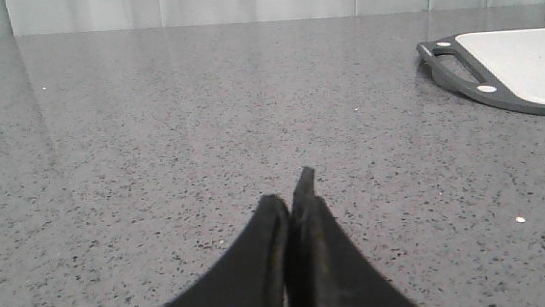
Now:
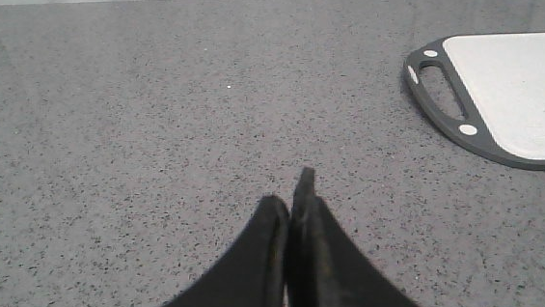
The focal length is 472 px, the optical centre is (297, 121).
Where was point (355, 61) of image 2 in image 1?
[368, 54]
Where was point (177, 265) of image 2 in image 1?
[183, 193]
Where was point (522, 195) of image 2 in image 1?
out of view
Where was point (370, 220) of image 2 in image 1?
[388, 156]
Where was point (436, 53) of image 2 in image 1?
[449, 44]
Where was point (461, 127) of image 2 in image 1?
[479, 87]
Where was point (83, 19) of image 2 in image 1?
[105, 42]
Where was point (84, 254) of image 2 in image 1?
[86, 189]
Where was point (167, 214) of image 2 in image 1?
[175, 159]
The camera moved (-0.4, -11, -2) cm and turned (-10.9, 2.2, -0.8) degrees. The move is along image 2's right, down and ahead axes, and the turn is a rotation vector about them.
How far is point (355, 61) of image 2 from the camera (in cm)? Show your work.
Match in image 1: (368, 54)
Lens distortion: small
Without the rotation = (368, 54) rotated by (10.9, -2.2, 0.8) degrees = (354, -40)
Parallax in y = -40 - 61 = -101 px
Pixels from centre = -40 - 121 = -161 px
Depth = (focal length * move down - pixels from centre * move ahead) / parallax = (472 * (-11) - (-161) * (-2)) / (-101) = (-5192 - 322) / (-101) = -5514 / (-101) = 54.6 cm
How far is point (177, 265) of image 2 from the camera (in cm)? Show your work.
Match in image 1: (183, 193)
Lens distortion: small
Without the rotation = (183, 193) rotated by (10.9, -2.2, 0.8) degrees = (165, 101)
Parallax in y = 101 - 265 = -164 px
Pixels from centre = 101 - 121 = -20 px
Depth = (focal length * move down - pixels from centre * move ahead) / parallax = (472 * (-11) - (-20) * (-2)) / (-164) = (-5192 - 40) / (-164) = -5232 / (-164) = 31.9 cm
